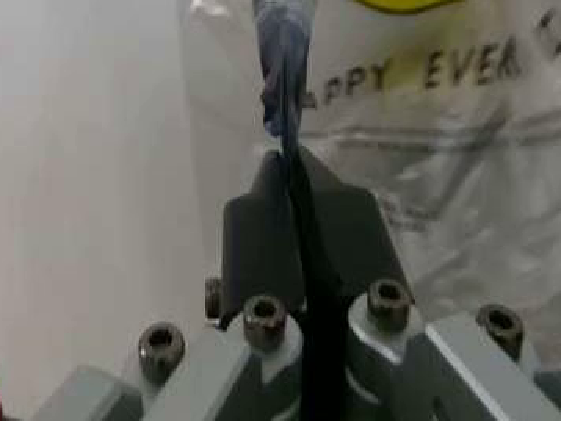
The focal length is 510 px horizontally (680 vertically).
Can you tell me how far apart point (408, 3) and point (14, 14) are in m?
0.484

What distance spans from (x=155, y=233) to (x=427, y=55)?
32.7 centimetres

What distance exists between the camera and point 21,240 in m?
0.700

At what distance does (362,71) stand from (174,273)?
0.282m

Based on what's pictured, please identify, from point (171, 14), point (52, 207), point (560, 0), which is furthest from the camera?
point (52, 207)

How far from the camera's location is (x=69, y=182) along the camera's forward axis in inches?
24.14

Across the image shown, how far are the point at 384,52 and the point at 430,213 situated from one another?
93 mm

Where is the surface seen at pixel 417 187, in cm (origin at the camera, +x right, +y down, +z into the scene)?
(9.8, -1.3, 37.9)

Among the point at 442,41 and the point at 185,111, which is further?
the point at 185,111

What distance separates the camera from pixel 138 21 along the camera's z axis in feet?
1.628

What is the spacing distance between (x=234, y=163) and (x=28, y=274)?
0.406 m

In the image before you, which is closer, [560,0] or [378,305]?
[378,305]

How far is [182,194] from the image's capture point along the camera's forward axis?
1.715ft

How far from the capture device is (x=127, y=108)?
0.533 metres

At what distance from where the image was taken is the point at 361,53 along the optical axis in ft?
1.228

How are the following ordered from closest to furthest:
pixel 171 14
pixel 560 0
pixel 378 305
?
1. pixel 378 305
2. pixel 560 0
3. pixel 171 14

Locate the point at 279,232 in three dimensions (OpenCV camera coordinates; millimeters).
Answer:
(-1, 3, 111)

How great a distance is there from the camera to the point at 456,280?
38.0cm

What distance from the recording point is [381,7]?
1.178 ft

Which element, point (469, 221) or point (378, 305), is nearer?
point (378, 305)

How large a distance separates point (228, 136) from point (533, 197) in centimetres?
25.3

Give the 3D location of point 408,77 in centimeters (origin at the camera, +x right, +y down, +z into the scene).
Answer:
(8.9, -7.1, 36.7)

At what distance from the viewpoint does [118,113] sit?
1.776 feet
